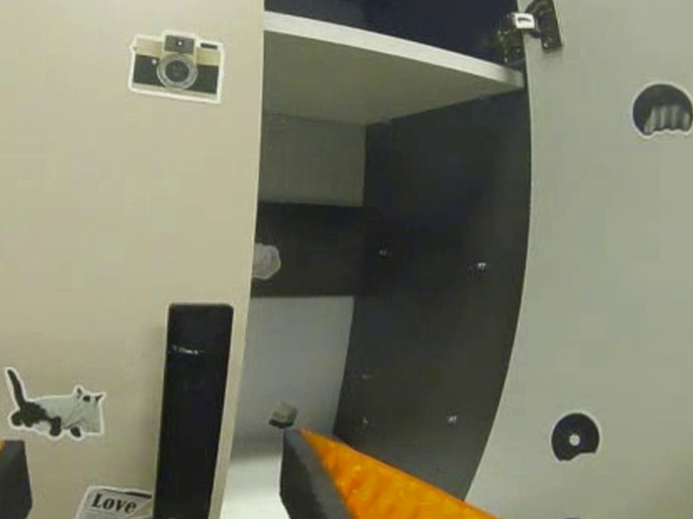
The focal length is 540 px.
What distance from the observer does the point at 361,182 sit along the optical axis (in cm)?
68.6

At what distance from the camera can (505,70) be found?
41.8cm

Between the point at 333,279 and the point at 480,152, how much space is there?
28.0 centimetres

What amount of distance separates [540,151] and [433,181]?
157 mm

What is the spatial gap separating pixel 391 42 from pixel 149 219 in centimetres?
22.6

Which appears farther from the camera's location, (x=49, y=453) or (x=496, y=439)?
(x=496, y=439)

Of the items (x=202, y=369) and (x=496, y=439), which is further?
(x=496, y=439)

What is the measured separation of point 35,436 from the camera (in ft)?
0.791

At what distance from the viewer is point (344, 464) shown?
140mm

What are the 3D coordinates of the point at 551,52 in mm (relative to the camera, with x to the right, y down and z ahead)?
(183, -176, 390)

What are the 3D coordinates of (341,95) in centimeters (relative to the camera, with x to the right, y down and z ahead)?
(0.2, -17.6, 49.7)

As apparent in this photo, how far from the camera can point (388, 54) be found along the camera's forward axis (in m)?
0.353

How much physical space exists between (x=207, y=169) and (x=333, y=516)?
20.8 cm

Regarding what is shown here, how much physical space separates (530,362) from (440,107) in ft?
0.966

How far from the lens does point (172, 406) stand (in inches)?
9.47

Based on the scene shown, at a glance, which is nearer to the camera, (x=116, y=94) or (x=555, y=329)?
(x=116, y=94)

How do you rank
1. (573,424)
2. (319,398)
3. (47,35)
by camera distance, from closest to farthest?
(47,35), (573,424), (319,398)

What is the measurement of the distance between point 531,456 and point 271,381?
37.8cm

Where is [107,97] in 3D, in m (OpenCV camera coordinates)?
(-0.116, -0.092, 0.235)

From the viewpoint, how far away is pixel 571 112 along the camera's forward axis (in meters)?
0.383

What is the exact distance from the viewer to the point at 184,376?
9.48 inches

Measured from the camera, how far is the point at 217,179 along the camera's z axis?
0.269 meters

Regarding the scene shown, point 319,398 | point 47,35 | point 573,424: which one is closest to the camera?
point 47,35
